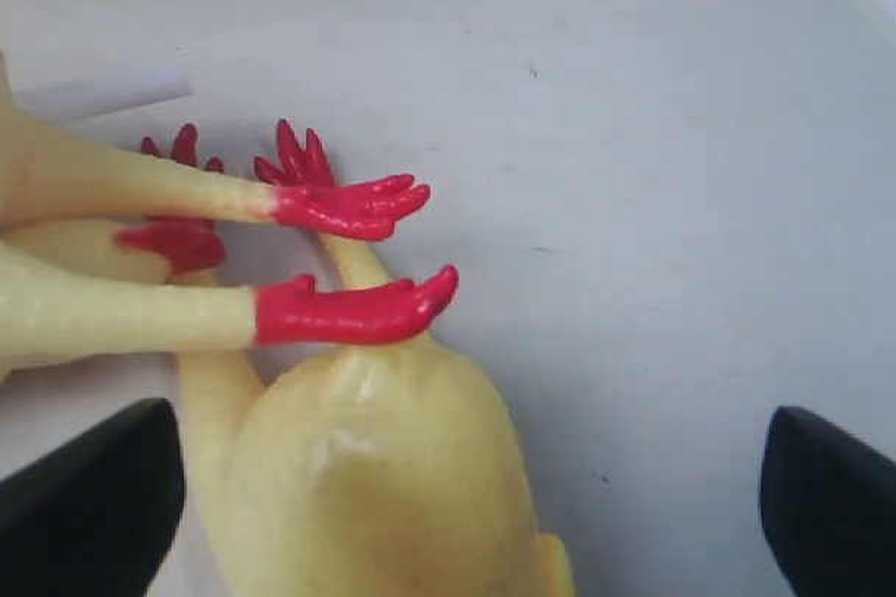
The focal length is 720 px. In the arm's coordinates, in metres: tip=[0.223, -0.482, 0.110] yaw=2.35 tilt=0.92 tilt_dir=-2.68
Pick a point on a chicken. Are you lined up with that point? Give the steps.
Chicken: pixel (361, 484)
Where the gripper would land if lowered vertically: (382, 507)
Offset right in the image ≈ -0.004 m
Offset up in the image ≈ 0.004 m
Image right, in the arm's axes = (cos(yaw), sin(yaw)) = (cos(2.35), sin(2.35)) = (-0.703, 0.711)
Image up, in the arm's axes = (-sin(yaw), cos(yaw)) = (-0.711, -0.703)
Move = offset right × image right + offset up × image up = -0.004 × (-0.703, 0.711) + 0.004 × (-0.711, -0.703) = (0.000, -0.006) m
New position = tip + move = (0.223, -0.482) + (0.000, -0.006) = (0.223, -0.488) m
Length of the move = √(0.000² + (-0.006)²) = 0.006 m
Lined up (within 0.02 m)? 0.006 < 0.02, so yes
